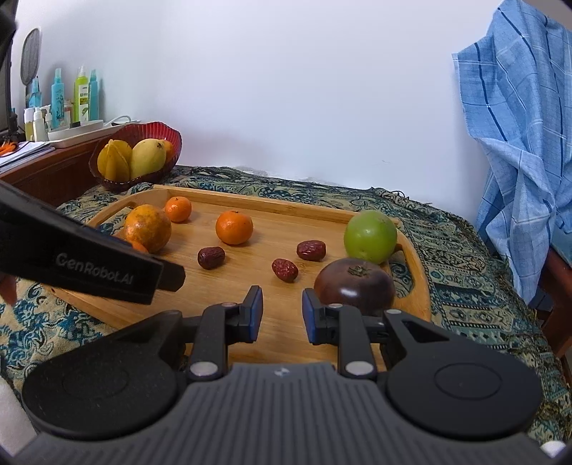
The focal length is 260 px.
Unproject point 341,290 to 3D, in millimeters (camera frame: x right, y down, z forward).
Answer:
(43, 46, 188)

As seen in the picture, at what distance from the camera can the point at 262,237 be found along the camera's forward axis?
0.32 metres

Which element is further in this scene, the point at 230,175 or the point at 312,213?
the point at 230,175

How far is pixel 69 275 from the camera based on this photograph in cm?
7.1

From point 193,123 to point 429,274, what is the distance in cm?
66.0

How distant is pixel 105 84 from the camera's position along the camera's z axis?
2.130ft

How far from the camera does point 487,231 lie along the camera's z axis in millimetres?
459

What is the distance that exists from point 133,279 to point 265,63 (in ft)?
2.06

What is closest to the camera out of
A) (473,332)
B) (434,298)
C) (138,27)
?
(473,332)

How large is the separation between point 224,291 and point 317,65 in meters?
0.56

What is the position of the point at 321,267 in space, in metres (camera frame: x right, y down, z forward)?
(0.040, 0.041, 0.273)

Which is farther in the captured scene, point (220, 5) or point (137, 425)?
point (220, 5)

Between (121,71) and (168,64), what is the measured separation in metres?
0.20

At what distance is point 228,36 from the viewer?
54.4cm

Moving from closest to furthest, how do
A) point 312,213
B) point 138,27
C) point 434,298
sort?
1. point 434,298
2. point 312,213
3. point 138,27

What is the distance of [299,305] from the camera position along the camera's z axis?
0.22m

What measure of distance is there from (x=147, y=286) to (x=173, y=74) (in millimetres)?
721

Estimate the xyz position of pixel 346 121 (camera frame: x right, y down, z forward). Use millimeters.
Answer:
(151, -254, 588)

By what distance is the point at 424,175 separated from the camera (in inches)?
23.48

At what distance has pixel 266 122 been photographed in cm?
62.7

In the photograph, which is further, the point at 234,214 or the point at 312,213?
the point at 312,213

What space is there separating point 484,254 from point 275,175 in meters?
0.52

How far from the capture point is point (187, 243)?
29.0cm
